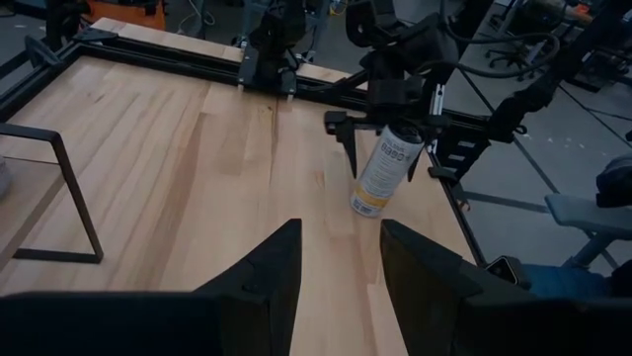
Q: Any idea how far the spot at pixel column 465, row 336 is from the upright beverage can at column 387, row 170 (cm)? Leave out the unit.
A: 41
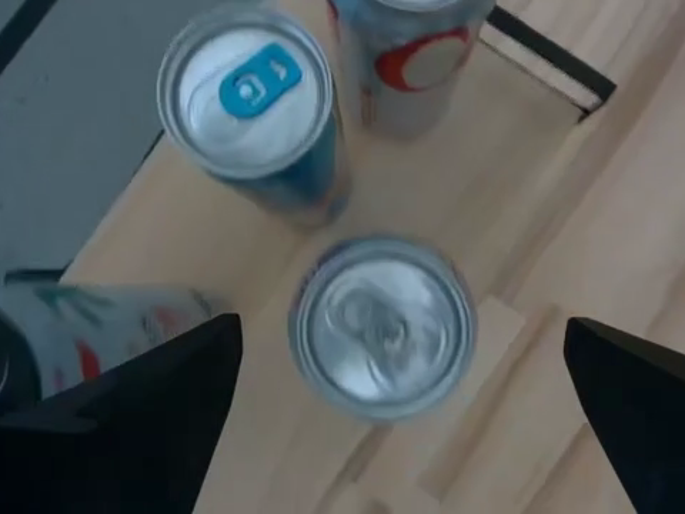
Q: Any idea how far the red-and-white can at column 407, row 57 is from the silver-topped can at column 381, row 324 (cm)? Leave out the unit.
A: 10
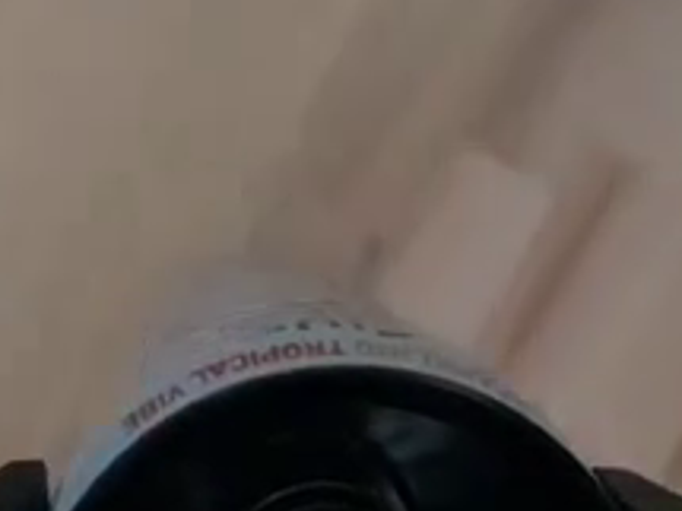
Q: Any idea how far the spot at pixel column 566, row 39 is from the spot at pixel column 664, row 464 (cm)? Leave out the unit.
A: 18
